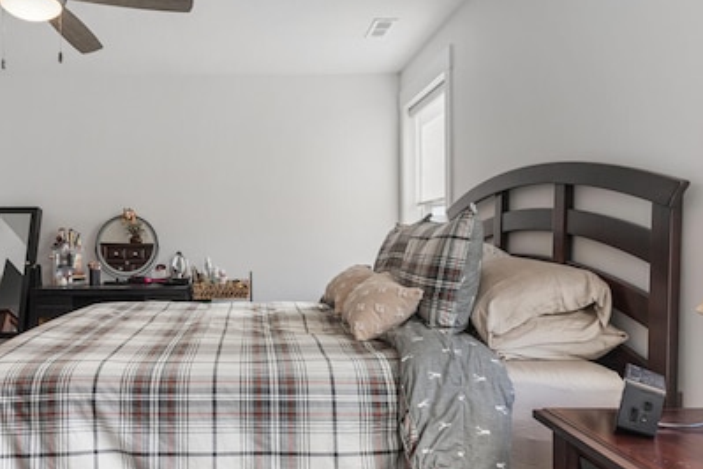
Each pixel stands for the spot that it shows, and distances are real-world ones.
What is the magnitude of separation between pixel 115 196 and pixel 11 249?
95cm

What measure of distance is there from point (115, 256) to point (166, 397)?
3.14 m

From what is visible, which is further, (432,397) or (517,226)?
(517,226)

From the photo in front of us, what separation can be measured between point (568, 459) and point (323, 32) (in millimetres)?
2985

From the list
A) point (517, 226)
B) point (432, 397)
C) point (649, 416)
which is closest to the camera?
point (649, 416)

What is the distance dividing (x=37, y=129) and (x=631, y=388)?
448 cm

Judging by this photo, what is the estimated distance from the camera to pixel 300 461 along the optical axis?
4.92 feet

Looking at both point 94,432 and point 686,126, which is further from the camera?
point 686,126

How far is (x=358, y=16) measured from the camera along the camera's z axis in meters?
3.37

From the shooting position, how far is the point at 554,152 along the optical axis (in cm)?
240

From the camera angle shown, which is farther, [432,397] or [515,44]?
[515,44]

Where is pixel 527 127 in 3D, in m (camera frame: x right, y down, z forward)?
(0.77, -0.48, 2.61)

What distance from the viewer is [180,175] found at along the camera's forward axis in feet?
14.4

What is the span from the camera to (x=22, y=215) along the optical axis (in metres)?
4.13

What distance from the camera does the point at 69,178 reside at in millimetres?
4222

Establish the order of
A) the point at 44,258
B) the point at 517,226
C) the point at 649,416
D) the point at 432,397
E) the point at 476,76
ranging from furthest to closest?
1. the point at 44,258
2. the point at 476,76
3. the point at 517,226
4. the point at 432,397
5. the point at 649,416

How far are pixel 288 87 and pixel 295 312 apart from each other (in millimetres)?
2458

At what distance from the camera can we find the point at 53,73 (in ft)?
13.5

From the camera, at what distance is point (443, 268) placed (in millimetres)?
1973

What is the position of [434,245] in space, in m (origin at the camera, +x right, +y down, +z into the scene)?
(0.29, 0.04, 2.09)

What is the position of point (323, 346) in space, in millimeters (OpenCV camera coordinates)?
(-103, 377, 1832)

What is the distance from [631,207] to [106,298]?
3.39 meters

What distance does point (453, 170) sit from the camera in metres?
3.49
